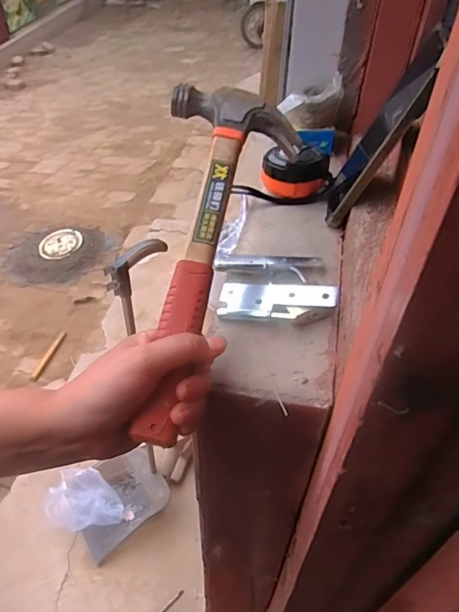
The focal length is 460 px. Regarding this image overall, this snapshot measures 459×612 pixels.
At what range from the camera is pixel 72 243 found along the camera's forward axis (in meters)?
2.793

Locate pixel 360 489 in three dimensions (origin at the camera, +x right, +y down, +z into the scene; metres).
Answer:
(0.073, 0.104, 0.258)

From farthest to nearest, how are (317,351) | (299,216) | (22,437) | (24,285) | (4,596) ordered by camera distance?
(24,285) → (4,596) → (299,216) → (317,351) → (22,437)

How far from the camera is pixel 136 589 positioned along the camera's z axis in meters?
1.120

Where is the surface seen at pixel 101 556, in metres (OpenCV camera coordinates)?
(-0.351, 0.693, 1.166)

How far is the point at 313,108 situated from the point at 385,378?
0.453 meters

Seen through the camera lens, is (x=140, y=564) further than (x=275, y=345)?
Yes

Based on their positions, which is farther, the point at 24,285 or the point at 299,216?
the point at 24,285

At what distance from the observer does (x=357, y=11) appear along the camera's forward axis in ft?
1.861

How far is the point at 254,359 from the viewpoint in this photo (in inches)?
14.15

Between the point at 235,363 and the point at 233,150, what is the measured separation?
169 mm

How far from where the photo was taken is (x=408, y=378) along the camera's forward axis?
0.635 feet

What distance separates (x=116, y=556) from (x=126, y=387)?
44.93 inches

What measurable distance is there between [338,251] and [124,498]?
1.121m

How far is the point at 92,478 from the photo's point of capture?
1.257m

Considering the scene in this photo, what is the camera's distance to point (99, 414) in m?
0.273

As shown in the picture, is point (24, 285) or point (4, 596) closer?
point (4, 596)

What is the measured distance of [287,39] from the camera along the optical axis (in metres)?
0.599

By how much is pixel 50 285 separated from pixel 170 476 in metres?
1.696

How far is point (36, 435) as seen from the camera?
27.7 cm

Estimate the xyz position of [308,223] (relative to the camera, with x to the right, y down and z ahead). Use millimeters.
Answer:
(78, -81, 501)

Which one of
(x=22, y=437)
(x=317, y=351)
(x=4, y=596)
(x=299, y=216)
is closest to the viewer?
(x=22, y=437)

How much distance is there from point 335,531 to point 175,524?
1.085 meters
